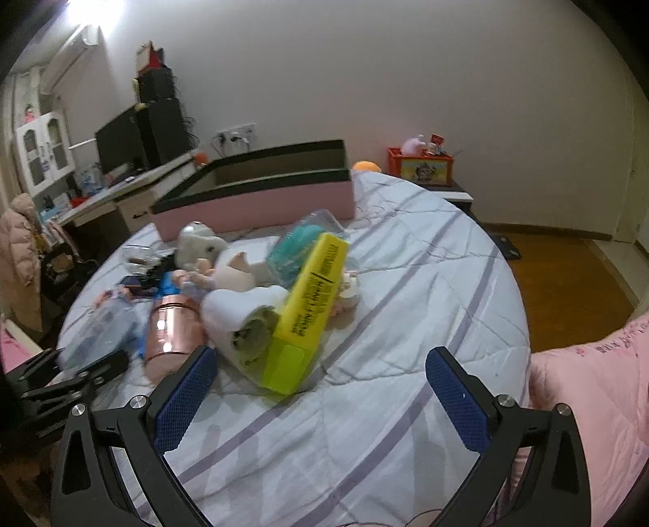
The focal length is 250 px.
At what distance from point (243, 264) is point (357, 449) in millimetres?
144

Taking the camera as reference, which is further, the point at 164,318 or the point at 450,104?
the point at 450,104

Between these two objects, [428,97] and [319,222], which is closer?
[319,222]

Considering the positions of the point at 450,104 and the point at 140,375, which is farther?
the point at 450,104

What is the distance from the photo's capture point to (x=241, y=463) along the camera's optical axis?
97mm

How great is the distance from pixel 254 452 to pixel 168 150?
4.648ft

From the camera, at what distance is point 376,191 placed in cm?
33.4

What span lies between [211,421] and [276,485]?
0.176 feet

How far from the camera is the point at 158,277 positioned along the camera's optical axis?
19.9 centimetres

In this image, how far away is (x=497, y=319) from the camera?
14.3 cm

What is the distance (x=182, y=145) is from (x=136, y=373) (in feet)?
4.682

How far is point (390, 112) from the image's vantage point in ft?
3.567

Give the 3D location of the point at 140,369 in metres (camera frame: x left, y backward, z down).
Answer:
(0.137, -0.146, 0.070)

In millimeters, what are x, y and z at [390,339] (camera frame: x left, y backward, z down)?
(-44, -148, 38)

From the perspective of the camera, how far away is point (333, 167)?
0.441 meters

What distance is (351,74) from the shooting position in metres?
0.967

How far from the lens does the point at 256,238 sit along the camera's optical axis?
270mm
